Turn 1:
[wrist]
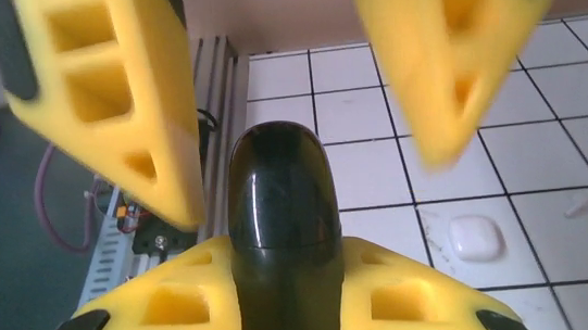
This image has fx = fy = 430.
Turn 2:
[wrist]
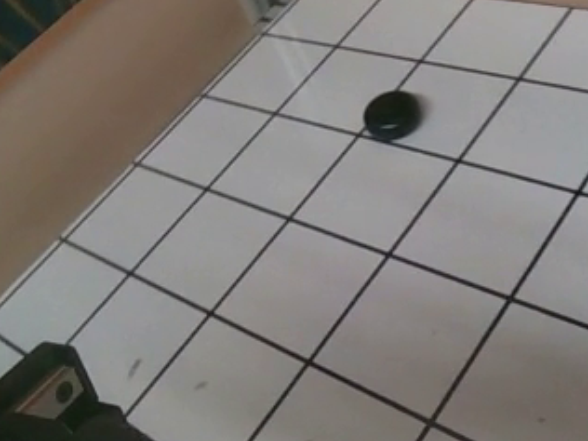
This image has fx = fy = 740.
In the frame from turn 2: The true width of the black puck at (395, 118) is 5 centimeters.
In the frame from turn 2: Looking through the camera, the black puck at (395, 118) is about 60 centimeters away.
